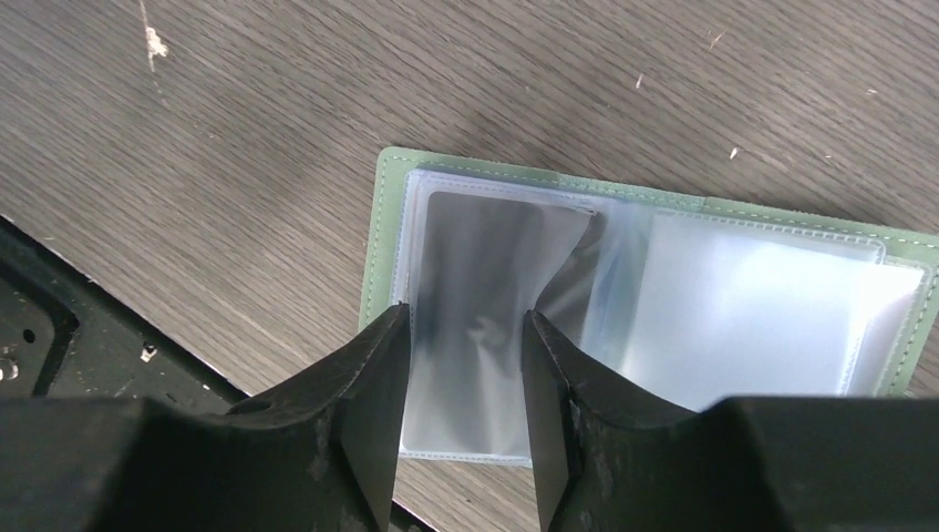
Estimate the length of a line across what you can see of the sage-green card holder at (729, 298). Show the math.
True size ~ 17.5 cm
Opposite edges: (362, 296), (910, 374)
Size in the image = sqrt((910 - 362)**2 + (374 - 296)**2) = 554 px
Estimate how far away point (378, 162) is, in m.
0.161
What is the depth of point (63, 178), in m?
0.188
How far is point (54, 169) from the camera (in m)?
0.188
